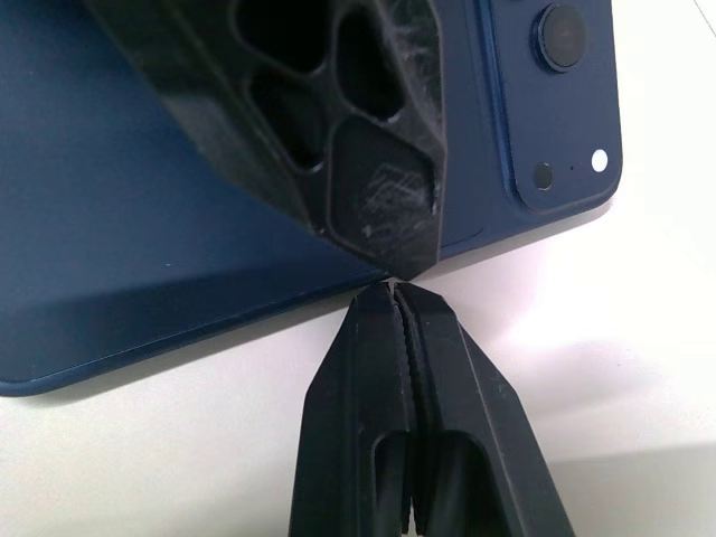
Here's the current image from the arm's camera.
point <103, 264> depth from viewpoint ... 8.2cm
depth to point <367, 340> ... 7.1cm
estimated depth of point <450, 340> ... 7.0cm
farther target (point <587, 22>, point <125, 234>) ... point <587, 22>
